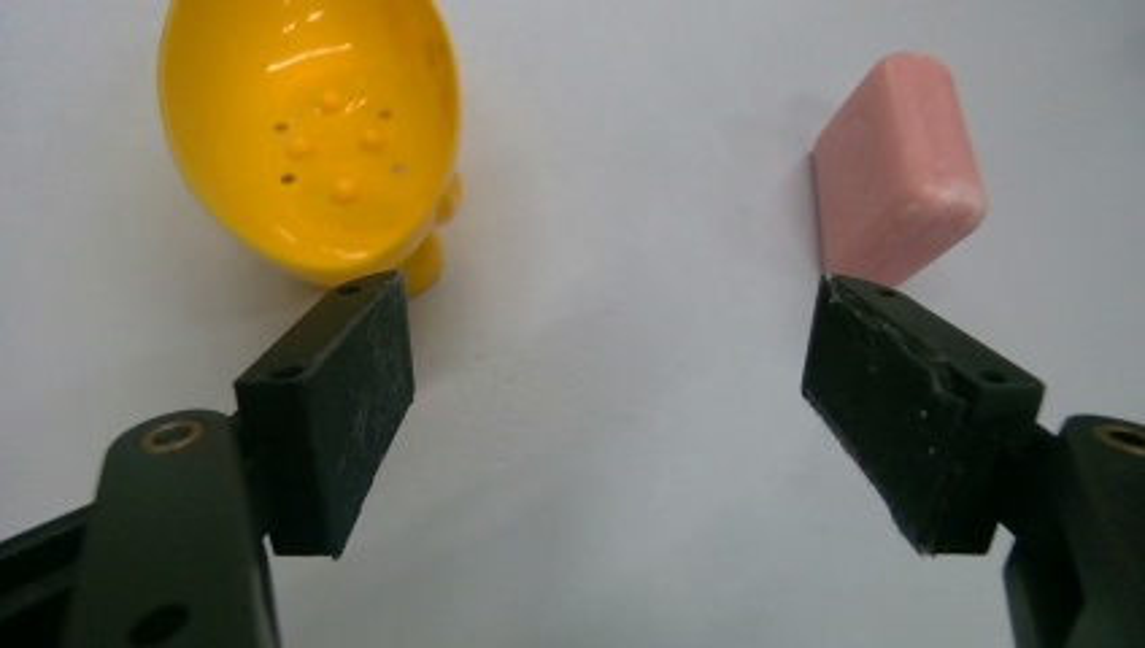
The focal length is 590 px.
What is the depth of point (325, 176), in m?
0.159
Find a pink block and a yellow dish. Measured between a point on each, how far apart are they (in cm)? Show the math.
Pink block: pixel (900, 195), depth ≈ 18.4 cm
Yellow dish: pixel (309, 85), depth ≈ 17.2 cm
Difference across the image ≈ 18.4 cm
Depth difference = 18.4 - 17.2 = 1.2 cm
Distance = sqrt(difference across the image^2 + depth difference^2) = sqrt(18.4^2 + 1.2^2) = 18.4 cm
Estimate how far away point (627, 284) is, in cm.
20.6
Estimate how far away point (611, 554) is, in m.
0.163
